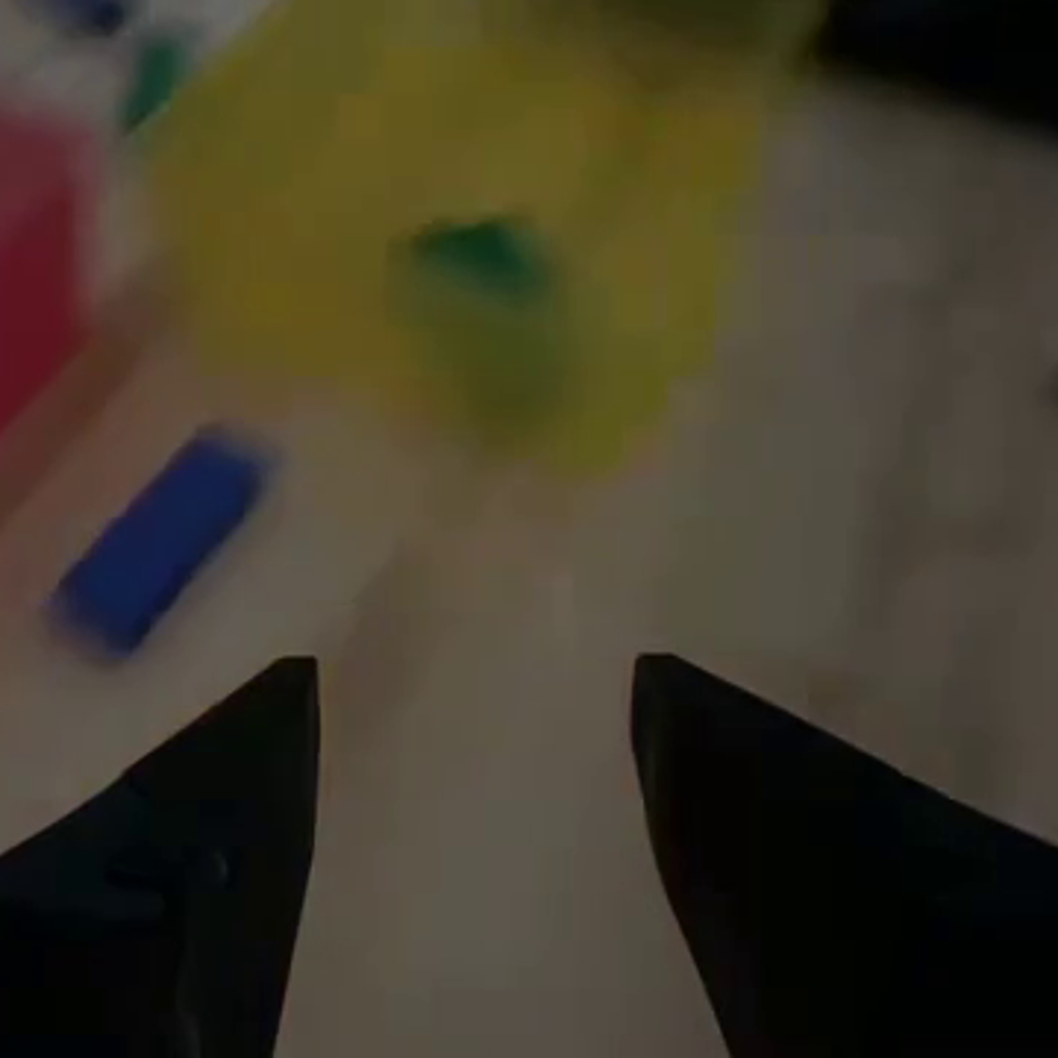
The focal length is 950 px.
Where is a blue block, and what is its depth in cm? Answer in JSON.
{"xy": [127, 583], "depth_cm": 26.4}
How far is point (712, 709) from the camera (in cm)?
8.9
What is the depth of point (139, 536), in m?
0.273
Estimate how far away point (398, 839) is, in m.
0.243
